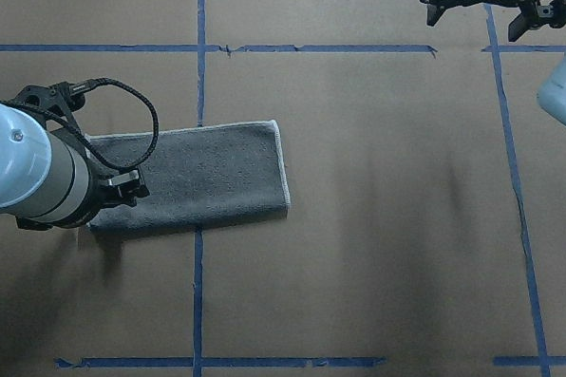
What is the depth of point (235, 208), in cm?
80.6
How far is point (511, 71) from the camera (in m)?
0.89
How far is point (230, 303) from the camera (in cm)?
78.3
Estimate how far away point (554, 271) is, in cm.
79.3
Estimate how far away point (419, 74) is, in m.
0.89
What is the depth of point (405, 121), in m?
0.86
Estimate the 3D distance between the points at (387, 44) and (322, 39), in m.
0.09
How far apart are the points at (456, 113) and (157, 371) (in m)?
0.49
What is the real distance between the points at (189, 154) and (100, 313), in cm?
21.8
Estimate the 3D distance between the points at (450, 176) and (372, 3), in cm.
26.3
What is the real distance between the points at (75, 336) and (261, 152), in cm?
31.2
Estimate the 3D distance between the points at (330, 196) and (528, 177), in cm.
25.1
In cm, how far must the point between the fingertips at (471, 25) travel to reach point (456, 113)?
16.4
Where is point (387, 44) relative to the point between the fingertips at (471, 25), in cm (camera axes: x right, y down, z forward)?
-5.0, 0.1, 16.3
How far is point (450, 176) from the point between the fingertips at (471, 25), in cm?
20.3
